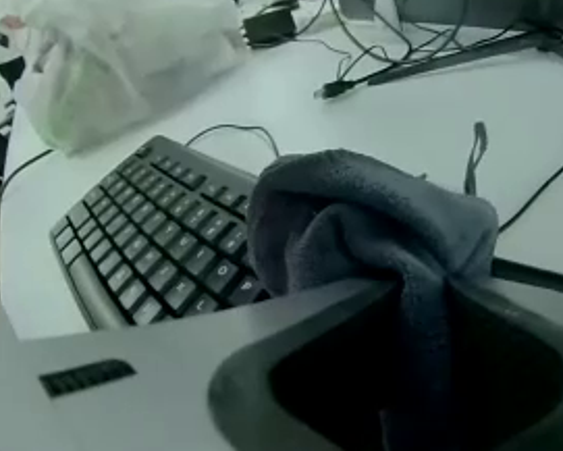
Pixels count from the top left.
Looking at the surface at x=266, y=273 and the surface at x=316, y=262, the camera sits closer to the surface at x=316, y=262.
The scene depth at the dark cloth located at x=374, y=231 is 10.4 centimeters.
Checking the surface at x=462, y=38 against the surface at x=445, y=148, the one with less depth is the surface at x=445, y=148.
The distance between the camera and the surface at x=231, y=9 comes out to 42.9 centimeters.
